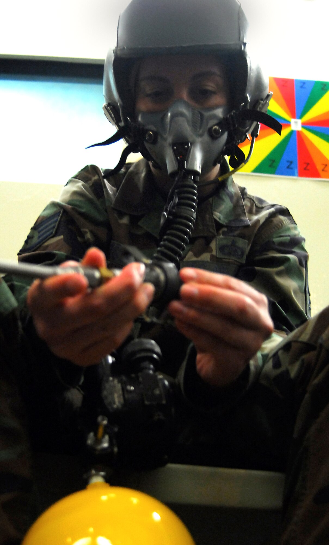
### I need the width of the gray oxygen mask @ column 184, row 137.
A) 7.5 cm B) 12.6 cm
B

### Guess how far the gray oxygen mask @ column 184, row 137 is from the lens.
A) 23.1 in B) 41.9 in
B

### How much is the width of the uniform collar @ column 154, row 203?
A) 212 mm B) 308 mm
A

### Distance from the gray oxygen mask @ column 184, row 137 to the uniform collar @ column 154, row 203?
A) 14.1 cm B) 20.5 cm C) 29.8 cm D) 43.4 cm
A

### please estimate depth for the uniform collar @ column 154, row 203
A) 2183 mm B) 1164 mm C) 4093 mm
B

